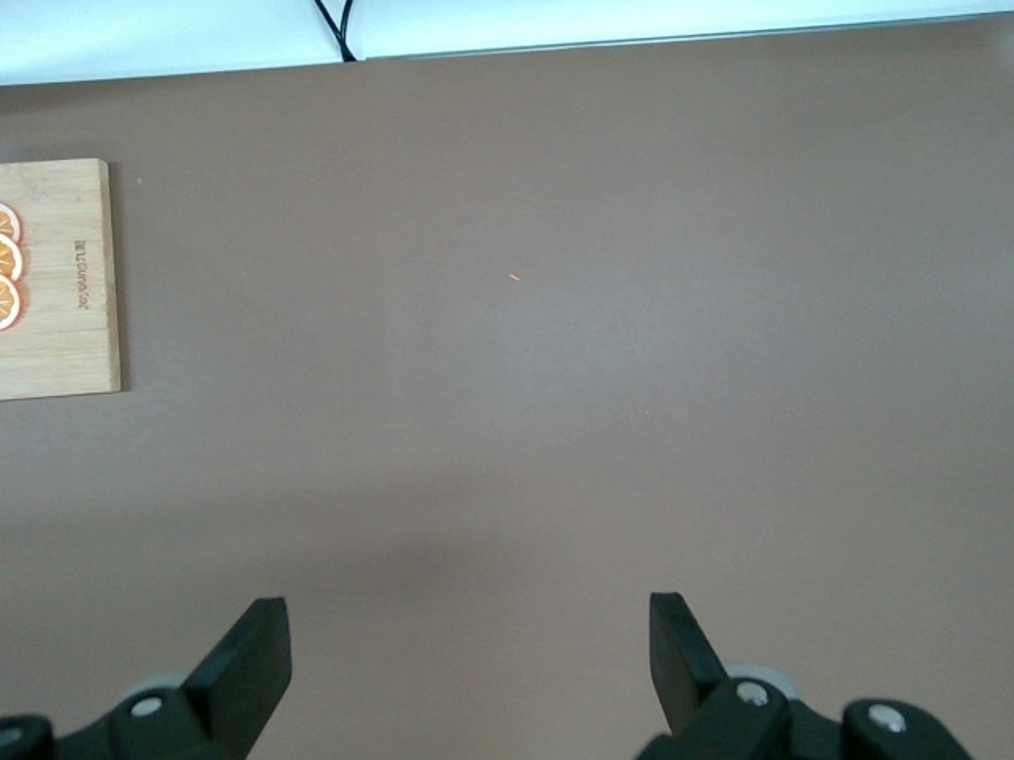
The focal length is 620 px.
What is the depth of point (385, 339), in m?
0.63
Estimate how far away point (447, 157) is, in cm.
63.6
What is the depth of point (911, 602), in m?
0.63
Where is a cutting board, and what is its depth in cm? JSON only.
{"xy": [57, 285], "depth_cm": 61.0}
